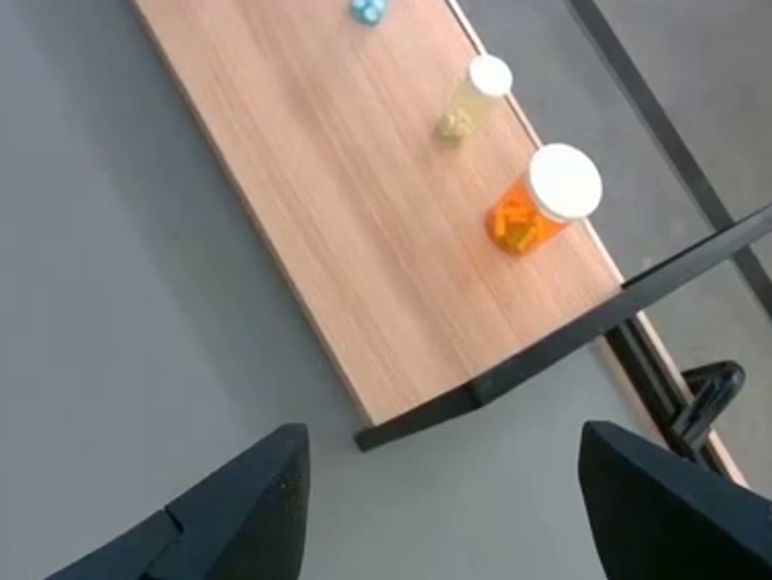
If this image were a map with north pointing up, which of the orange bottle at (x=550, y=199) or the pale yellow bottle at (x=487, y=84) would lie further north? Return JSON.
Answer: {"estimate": "the pale yellow bottle"}
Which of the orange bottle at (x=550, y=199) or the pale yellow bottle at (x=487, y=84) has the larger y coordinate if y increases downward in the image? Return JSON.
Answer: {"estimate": "the orange bottle"}
